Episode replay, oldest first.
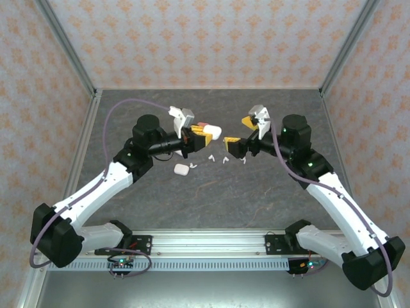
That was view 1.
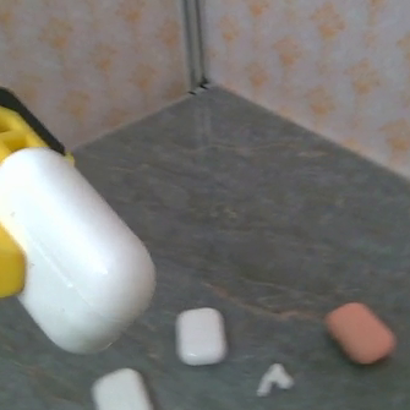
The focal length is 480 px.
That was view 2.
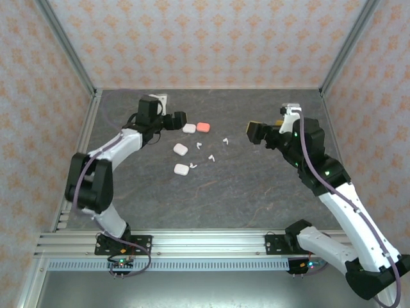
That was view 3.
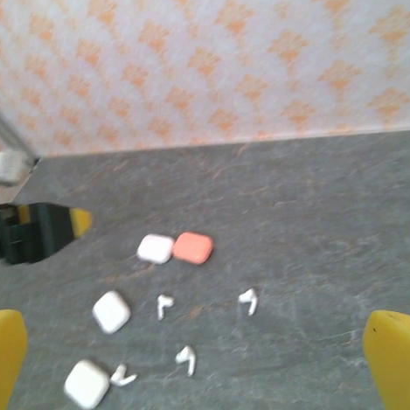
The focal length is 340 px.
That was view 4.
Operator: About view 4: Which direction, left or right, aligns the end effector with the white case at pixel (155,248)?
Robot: The side of the gripper that the white case at pixel (155,248) is on is the left.
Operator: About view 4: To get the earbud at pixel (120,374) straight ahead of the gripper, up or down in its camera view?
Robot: For the fingers to point right at the earbud at pixel (120,374), the wrist-cam view says move down.
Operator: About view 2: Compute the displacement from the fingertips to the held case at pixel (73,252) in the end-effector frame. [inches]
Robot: Along the gripper's own axes, the held case at pixel (73,252) is offset from the fingertips by 1.2 in to the left, 0.2 in up and 1.6 in forward.
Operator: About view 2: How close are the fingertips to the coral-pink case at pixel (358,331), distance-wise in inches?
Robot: The gap between the jaw tips and the coral-pink case at pixel (358,331) is about 15.6 in.
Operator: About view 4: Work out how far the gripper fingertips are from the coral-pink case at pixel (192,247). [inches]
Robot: The coral-pink case at pixel (192,247) sits 16.6 in from the gripper's fingertips.
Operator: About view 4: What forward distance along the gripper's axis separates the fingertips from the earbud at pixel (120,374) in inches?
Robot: The gripper's remaining advance to be level with the earbud at pixel (120,374) is 8.8 in.
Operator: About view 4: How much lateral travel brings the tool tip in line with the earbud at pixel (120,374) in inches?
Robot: The lateral move that lines the hand up with the earbud at pixel (120,374) is 3.7 in to the left.
